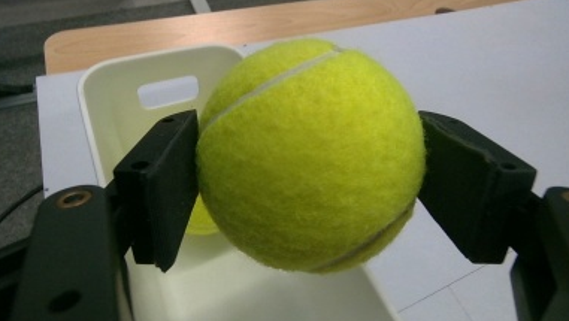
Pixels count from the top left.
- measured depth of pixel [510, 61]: 414 mm.
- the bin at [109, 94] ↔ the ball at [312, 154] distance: 175 mm.
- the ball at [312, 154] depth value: 78 mm.
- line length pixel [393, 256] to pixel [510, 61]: 336 mm.
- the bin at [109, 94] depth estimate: 203 mm.
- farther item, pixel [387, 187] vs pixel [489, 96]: Pixel [489, 96].
